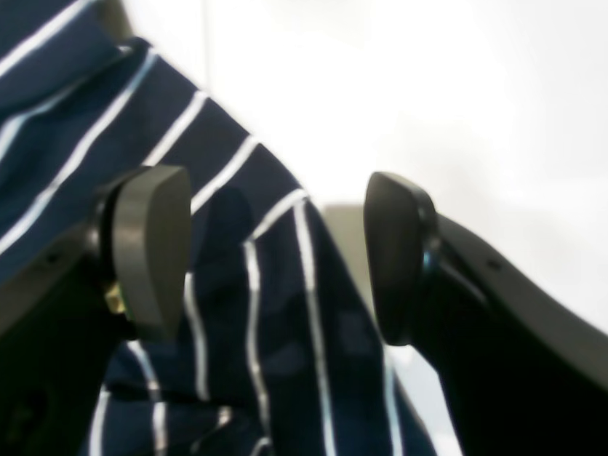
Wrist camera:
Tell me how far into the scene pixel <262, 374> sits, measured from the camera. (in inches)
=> 6.3
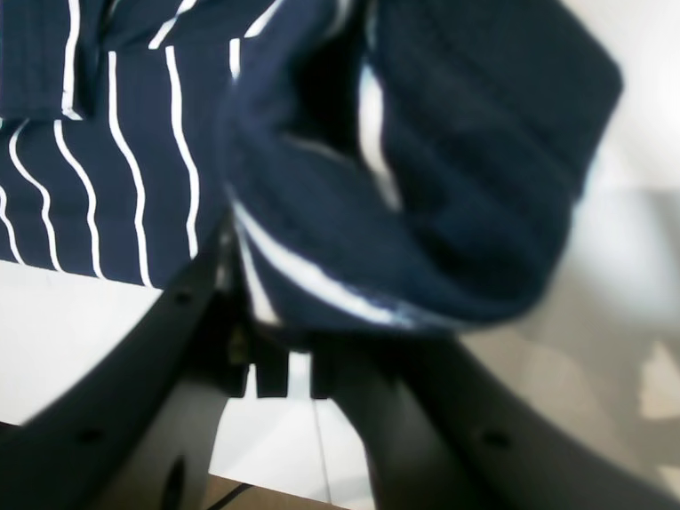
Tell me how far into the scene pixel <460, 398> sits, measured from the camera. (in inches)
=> 2.6
